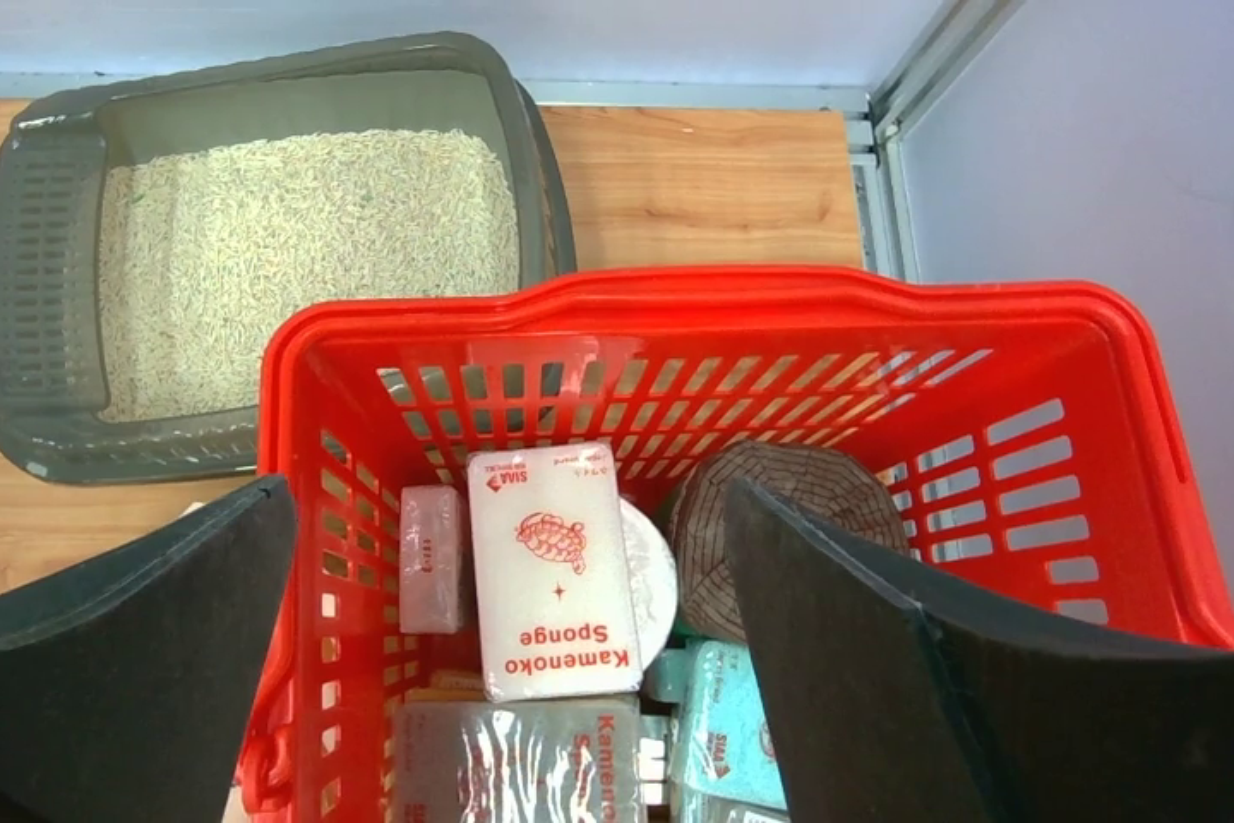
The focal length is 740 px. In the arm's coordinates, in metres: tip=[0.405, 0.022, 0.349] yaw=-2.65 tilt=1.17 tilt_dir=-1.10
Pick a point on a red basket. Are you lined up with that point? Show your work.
Red basket: pixel (989, 390)
Spot straight below the gripper: (484, 568)
Error right in the picture ≈ 0.220 m
Error up in the picture ≈ 0.073 m
Picture right, in the arm's axes = (cos(yaw), sin(yaw)) = (cos(-2.65), sin(-2.65)) = (-0.882, -0.472)
Picture up, in the arm's axes = (-sin(yaw), cos(yaw)) = (0.472, -0.882)
Move = error right × picture right + error up × picture up = 0.220 × (-0.882, -0.472) + 0.073 × (0.472, -0.882) = (-0.160, -0.168) m
Goal = tip + move = (0.405, 0.022) + (-0.160, -0.168) = (0.245, -0.146) m
Distance to move = √((-0.160)² + (-0.168)²) = 0.232 m
Lined up (within 0.02 m)? 0.232 ≥ 0.02, so no
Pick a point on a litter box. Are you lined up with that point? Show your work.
Litter box: pixel (424, 81)
Spot straight below the gripper: (484, 568)
Error right in the picture ≈ -0.044 m
Error up in the picture ≈ 0.327 m
Picture right, in the arm's axes = (cos(yaw), sin(yaw)) = (cos(-2.65), sin(-2.65)) = (-0.882, -0.472)
Picture up, in the arm's axes = (-sin(yaw), cos(yaw)) = (0.472, -0.882)
Move = error right × picture right + error up × picture up = -0.044 × (-0.882, -0.472) + 0.327 × (0.472, -0.882) = (0.193, -0.268) m
Goal = tip + move = (0.405, 0.022) + (0.193, -0.268) = (0.598, -0.246) m
Distance to move = √(0.193² + (-0.268)²) = 0.330 m
Lined up (within 0.02 m)? 0.330 ≥ 0.02, so no
